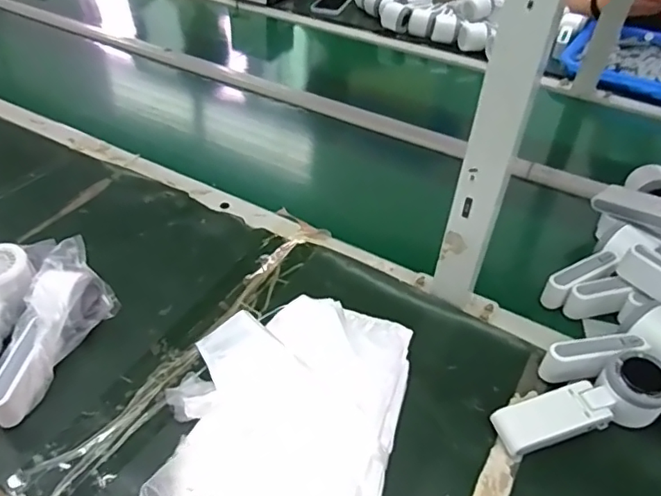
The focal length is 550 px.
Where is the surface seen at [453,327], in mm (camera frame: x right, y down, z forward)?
(133, 87, 604)

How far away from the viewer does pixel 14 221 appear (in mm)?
711

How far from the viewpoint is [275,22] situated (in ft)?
4.559

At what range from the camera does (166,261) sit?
675 mm

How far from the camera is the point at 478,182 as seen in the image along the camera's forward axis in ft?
1.728

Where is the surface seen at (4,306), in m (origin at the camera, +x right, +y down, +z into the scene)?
(-0.335, 0.060, 0.552)

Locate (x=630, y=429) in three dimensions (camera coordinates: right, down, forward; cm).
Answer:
(28.2, 17.2, 52.7)

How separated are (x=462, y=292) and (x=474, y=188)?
146 mm

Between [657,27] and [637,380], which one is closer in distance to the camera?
[637,380]

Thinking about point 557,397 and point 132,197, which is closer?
point 557,397

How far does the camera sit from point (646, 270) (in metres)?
0.618

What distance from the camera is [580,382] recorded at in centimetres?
53.3

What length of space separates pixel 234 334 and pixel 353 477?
0.527ft

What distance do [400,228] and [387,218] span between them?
86 mm

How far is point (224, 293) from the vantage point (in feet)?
2.079

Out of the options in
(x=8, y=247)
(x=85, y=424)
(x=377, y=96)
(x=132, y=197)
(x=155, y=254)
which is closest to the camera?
(x=85, y=424)

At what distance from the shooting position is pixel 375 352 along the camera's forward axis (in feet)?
1.758

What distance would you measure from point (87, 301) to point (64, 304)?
0.028m

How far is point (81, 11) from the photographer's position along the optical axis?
1529 mm

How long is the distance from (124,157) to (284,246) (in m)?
0.324

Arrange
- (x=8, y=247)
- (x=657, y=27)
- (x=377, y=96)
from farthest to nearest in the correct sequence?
1. (x=377, y=96)
2. (x=657, y=27)
3. (x=8, y=247)

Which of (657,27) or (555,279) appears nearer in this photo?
(555,279)

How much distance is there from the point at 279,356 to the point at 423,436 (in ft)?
0.514
